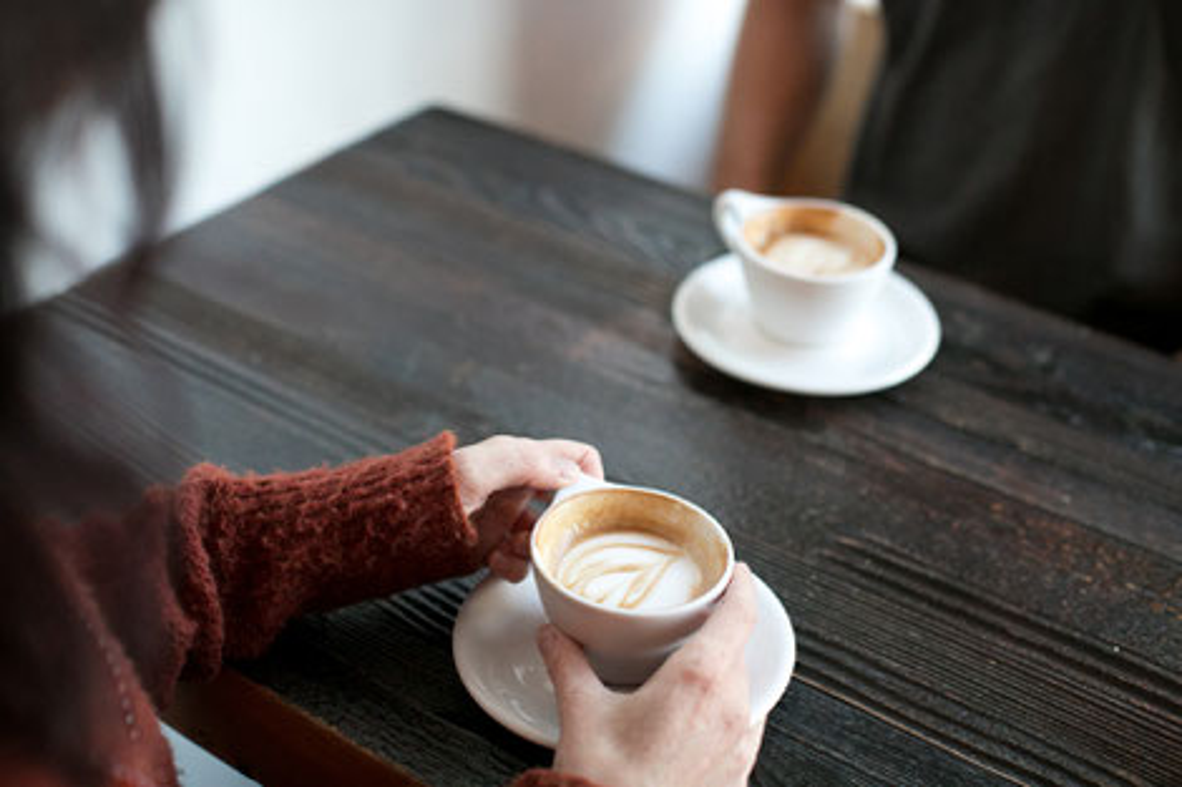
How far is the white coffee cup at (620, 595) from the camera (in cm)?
67.3
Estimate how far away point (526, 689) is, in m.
0.694
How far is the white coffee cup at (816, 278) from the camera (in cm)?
103.7
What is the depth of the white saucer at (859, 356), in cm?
104.4
